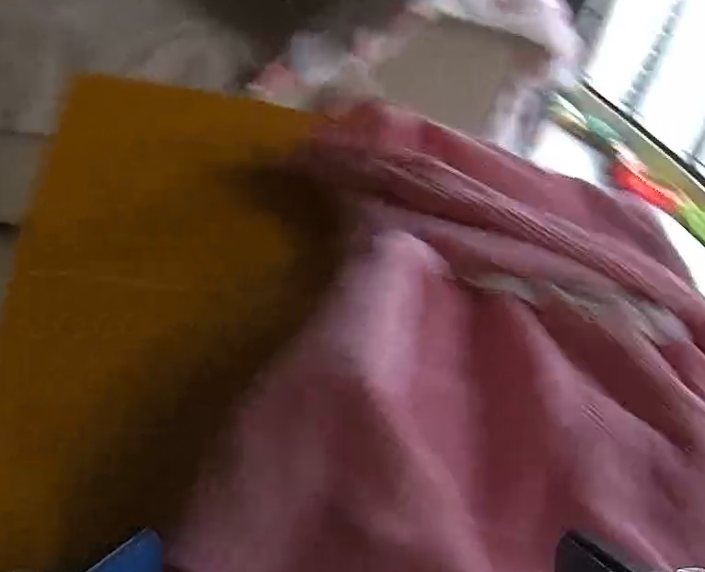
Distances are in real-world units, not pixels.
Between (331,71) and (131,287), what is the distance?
764 mm

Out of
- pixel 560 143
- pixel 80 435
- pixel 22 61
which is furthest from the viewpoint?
pixel 560 143

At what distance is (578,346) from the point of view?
31.8cm

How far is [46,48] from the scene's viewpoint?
35.06 inches

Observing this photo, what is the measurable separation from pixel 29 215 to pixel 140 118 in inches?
5.73

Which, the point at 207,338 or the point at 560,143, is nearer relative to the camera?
the point at 207,338

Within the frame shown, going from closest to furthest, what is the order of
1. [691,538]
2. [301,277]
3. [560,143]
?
[691,538], [301,277], [560,143]

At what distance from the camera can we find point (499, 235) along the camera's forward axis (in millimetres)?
358

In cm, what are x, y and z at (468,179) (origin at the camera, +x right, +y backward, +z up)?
(6.2, -36.6, 5.8)

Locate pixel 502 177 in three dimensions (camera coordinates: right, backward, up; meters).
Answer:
(0.088, -0.402, 0.065)

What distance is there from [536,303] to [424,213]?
7.3cm

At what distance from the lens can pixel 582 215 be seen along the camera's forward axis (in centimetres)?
42.3

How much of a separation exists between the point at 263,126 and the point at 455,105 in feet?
2.151

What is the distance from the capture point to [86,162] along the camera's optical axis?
346 millimetres

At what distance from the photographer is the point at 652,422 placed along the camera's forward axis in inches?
11.05

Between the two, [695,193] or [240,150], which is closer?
[240,150]

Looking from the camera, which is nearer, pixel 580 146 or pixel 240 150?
pixel 240 150

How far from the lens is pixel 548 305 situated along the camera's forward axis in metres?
0.336

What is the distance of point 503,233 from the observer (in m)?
0.363

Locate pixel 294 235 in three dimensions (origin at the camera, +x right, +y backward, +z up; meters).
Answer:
(-0.029, -0.348, 0.026)

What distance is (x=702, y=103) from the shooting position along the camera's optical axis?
9.556ft

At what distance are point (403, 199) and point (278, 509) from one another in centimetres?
21.4

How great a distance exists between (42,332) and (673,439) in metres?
0.261
